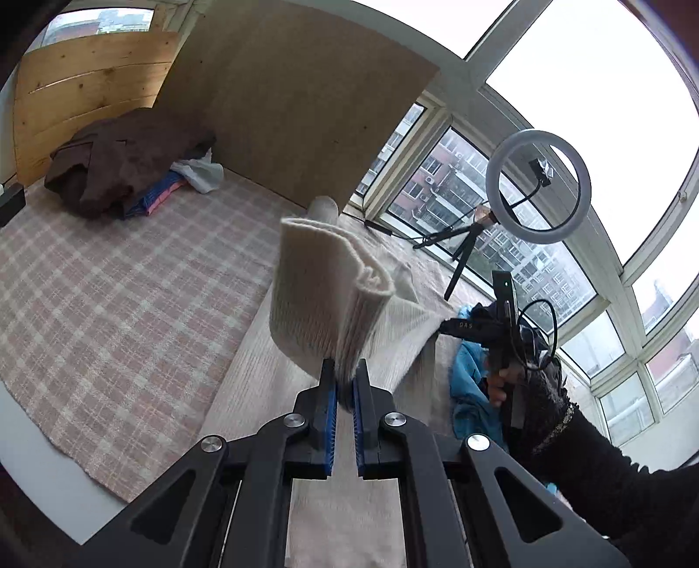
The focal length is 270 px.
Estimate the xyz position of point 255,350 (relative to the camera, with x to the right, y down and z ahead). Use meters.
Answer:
(-0.091, 0.054, 0.260)

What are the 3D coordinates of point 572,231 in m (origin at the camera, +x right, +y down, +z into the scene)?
(0.507, -0.147, 0.427)

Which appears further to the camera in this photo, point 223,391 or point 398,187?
point 398,187

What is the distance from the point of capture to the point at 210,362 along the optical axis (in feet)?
0.806

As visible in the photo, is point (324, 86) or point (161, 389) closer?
point (161, 389)

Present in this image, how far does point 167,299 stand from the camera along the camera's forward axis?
0.260 metres

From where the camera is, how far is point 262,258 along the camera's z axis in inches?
15.01

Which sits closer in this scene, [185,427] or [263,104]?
[185,427]

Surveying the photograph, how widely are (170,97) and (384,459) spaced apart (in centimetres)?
72.3

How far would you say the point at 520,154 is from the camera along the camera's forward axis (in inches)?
17.90

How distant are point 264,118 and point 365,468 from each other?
57.4 cm

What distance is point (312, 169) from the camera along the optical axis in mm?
494

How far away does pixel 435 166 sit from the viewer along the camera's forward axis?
590mm

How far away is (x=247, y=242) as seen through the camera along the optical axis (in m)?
0.385

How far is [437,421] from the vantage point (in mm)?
343

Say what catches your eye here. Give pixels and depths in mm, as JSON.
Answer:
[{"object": "wooden board", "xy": [297, 114], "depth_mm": 432}, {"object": "tripod", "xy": [538, 188], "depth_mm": 482}]

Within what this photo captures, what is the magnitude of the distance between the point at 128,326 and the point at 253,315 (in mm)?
152

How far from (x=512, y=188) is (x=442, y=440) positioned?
0.719 m
